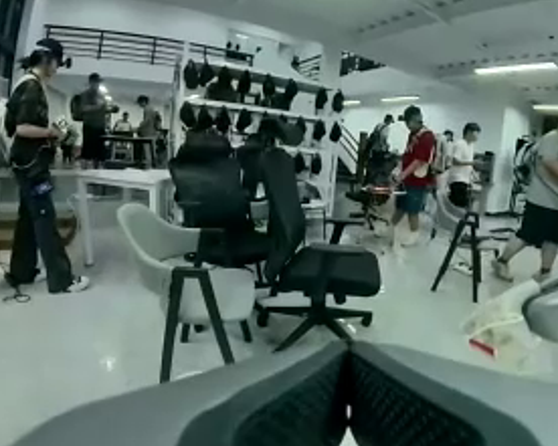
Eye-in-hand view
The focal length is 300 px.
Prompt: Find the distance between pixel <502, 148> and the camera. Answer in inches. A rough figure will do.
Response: About 159 in.

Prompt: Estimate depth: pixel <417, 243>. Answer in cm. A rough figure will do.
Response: Roughly 341 cm from the viewpoint.

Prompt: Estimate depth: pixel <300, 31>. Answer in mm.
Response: Roughly 3611 mm from the viewpoint.

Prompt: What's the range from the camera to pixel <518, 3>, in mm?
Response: The camera is 1841 mm from pixel <518, 3>.

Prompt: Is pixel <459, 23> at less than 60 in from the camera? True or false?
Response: False.

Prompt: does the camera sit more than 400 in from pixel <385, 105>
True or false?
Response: False.

